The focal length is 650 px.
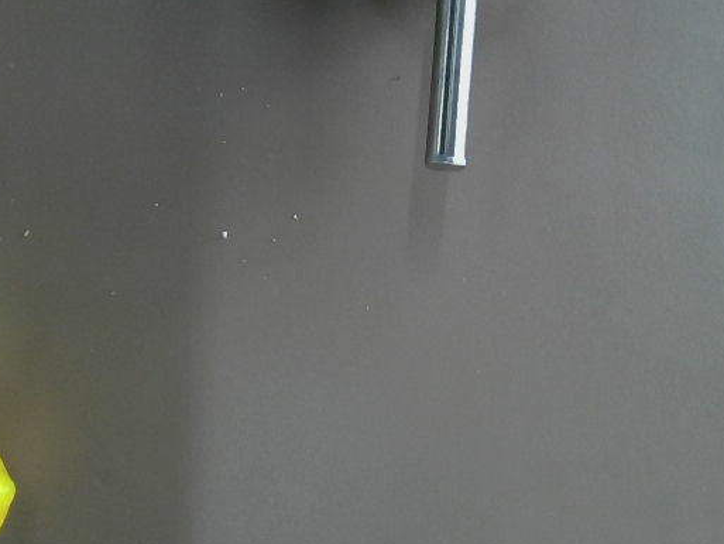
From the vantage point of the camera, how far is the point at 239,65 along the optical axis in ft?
1.094

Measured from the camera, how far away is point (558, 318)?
1.168 ft

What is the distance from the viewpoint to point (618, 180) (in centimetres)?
35.1

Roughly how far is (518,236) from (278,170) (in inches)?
5.23

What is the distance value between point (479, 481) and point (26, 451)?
0.239m

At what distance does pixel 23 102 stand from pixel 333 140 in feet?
0.508

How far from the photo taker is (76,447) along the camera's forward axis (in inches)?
13.58

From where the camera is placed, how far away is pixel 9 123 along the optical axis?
329mm

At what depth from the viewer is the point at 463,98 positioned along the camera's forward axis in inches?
11.37

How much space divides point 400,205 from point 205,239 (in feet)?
0.337

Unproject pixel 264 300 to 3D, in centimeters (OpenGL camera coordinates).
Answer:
(-5.1, -1.5, -34.5)

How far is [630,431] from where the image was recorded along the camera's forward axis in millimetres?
364

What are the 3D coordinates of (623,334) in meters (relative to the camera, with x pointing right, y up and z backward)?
(0.145, -0.035, -0.359)

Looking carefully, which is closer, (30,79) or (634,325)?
(30,79)

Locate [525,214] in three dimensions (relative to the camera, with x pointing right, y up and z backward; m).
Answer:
(0.089, 0.031, -0.350)

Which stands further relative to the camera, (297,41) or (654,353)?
(654,353)

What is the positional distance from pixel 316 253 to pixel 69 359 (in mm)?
137

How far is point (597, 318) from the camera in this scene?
1.173 feet

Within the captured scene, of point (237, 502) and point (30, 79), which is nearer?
point (30, 79)

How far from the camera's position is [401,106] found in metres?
0.341

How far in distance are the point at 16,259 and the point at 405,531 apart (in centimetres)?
24.9
